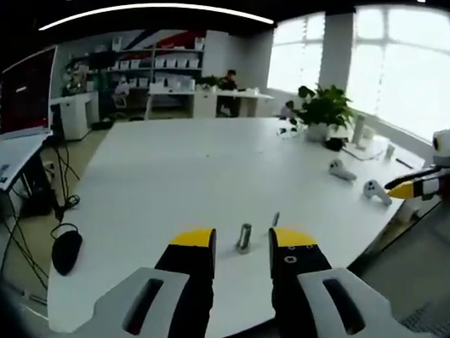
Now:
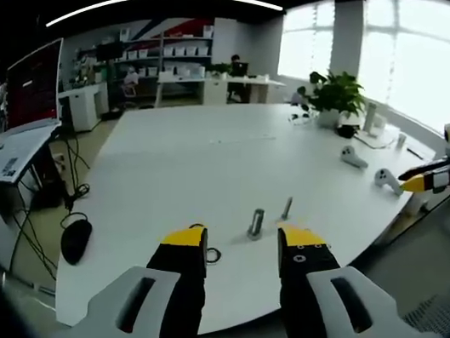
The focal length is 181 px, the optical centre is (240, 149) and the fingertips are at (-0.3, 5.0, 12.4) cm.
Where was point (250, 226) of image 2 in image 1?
[238, 240]
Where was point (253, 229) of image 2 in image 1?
[241, 243]
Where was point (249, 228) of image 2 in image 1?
[237, 242]
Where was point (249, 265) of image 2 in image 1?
[239, 277]
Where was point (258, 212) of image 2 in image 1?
[245, 227]
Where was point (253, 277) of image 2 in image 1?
[244, 289]
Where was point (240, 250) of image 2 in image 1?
[229, 264]
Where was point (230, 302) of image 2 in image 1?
[225, 313]
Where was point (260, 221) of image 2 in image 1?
[248, 236]
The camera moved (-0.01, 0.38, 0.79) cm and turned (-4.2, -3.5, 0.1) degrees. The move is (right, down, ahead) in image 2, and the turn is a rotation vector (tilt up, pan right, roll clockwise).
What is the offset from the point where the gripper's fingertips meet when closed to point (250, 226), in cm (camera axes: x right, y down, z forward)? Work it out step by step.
Same point in image 1: (238, 240)
Lens distortion: small
With the camera's turn undone = (238, 240) rotated by (4.2, 3.5, -0.1) degrees = (249, 224)
Disparity in y = 224 - 226 = -2 px, too small to triangulate
Depth ~ 32.9 cm
Right of the camera ~ 2.0 cm
Down from the camera ~ 15.0 cm
From the fingertips = (right, down, depth) - fingertips = (2.0, 15.0, 32.9) - (-0.3, 5.0, 12.4) = (2.3, 10.0, 20.5) cm
Between the fingers? no
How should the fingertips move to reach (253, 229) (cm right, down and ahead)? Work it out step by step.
Same point in image 1: (241, 243)
Lens distortion: too large to triangulate
Depth ~ 31.3 cm
Right of the camera ~ 2.6 cm
Down from the camera ~ 14.9 cm
From the fingertips = (right, down, depth) - fingertips = (2.6, 14.9, 31.3) - (-0.3, 5.0, 12.4) = (2.9, 9.9, 18.9) cm
Between the fingers? no
